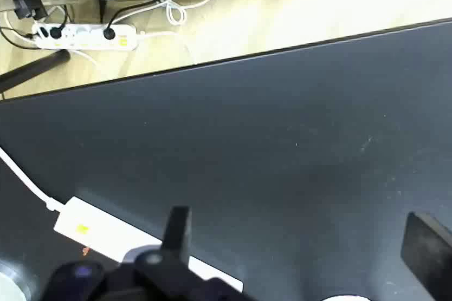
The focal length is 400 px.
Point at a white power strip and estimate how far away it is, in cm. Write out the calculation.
Location: (78, 36)
Endpoints: (35, 36), (137, 38)
Size in the image = √((137 - 35)² + (38 - 36)²) = 102 px
Physical size ≈ 32.0 cm
Distance from the camera = focal length × physical size / size in the image = 400 × 32.0 / 102 = 125.5 cm
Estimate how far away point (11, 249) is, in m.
0.72
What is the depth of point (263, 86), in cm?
52.7
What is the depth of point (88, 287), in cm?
10.1
